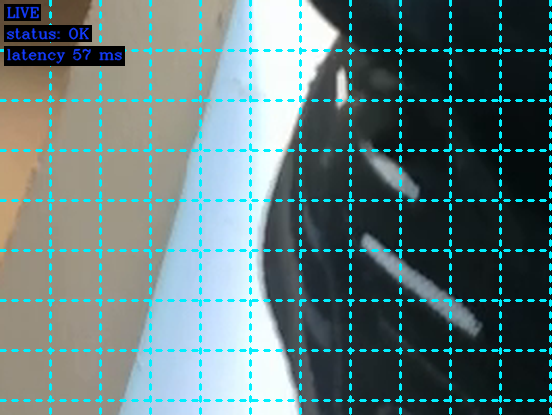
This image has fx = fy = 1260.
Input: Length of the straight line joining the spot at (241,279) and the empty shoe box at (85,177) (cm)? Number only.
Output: 9.2
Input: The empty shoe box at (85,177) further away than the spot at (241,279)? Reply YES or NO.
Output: NO
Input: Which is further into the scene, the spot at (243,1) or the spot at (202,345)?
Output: spot at (243,1)
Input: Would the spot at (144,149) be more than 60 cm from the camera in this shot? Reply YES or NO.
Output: NO
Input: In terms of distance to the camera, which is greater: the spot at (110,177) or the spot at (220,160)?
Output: spot at (220,160)
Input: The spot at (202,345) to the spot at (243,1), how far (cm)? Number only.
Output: 16.0
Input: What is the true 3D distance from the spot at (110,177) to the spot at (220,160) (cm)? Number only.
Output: 8.2
